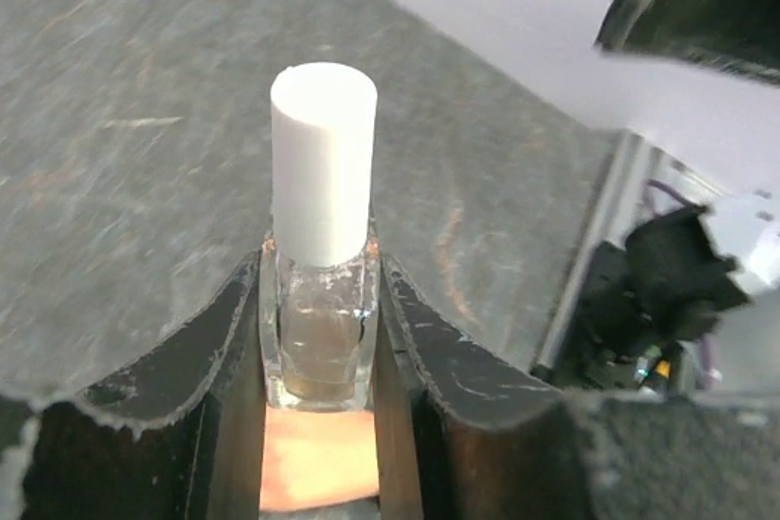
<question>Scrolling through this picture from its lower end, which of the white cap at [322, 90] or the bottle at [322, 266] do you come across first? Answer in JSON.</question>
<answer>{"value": "the bottle"}</answer>
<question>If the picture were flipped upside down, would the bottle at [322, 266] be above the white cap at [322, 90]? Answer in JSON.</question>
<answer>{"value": "yes"}</answer>
